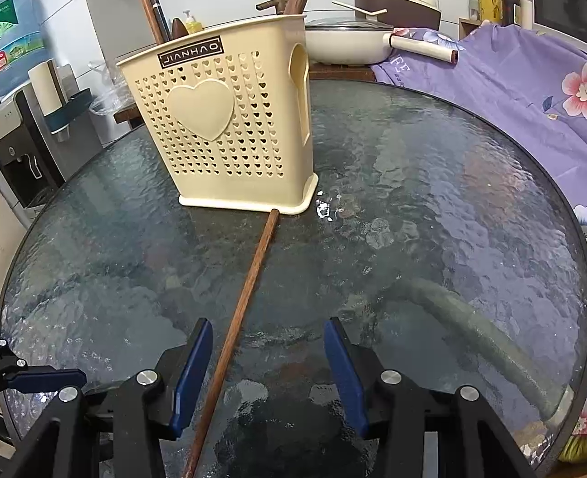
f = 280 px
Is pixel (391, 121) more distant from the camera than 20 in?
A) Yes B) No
B)
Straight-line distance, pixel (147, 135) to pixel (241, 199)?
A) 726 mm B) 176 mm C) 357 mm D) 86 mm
C)
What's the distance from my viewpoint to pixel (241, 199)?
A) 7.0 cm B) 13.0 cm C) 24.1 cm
C)
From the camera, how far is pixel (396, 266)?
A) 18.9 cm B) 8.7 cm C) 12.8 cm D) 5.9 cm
A)
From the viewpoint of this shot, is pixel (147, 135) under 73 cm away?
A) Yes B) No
A)
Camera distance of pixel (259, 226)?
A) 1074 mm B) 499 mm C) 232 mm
C)
